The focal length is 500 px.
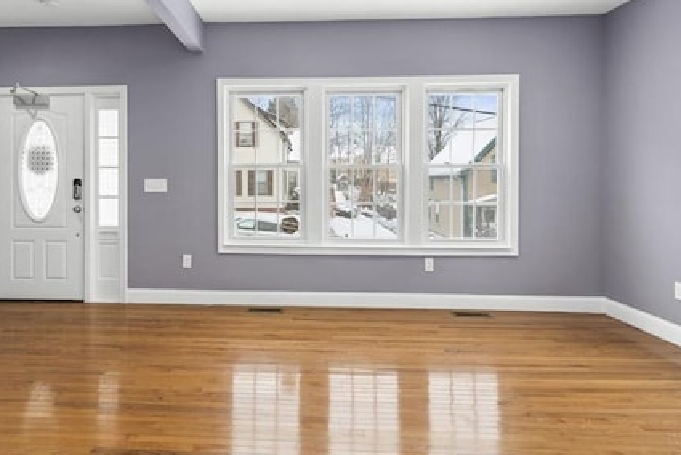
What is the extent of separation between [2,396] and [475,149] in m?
4.17

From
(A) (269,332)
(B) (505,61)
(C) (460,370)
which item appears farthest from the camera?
(B) (505,61)

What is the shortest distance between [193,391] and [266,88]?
2.88 metres

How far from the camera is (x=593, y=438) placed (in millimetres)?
2611

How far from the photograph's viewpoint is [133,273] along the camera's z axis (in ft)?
15.3

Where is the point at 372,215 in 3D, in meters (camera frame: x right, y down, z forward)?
(0.29, -0.13, 4.89)

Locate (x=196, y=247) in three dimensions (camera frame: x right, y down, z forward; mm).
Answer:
(-1396, 189, 4695)

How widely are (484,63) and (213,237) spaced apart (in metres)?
3.00

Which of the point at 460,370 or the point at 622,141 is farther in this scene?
the point at 622,141

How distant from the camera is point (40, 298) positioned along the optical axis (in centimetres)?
468

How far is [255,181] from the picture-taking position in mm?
4774

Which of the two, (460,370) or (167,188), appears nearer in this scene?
(460,370)

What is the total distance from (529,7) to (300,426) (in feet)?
12.8

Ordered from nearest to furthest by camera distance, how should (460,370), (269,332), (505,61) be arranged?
1. (460,370)
2. (269,332)
3. (505,61)

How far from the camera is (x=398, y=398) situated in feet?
9.53

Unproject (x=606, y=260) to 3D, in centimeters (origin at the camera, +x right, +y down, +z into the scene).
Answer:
(235, 27, 488)

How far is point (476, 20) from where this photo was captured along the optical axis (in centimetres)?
464

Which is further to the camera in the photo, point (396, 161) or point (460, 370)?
point (396, 161)

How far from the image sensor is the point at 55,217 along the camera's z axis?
181 inches

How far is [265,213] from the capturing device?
4.83 metres

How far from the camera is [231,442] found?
2.34m

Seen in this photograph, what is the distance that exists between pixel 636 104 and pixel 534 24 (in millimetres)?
1104

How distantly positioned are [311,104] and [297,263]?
1.51 metres
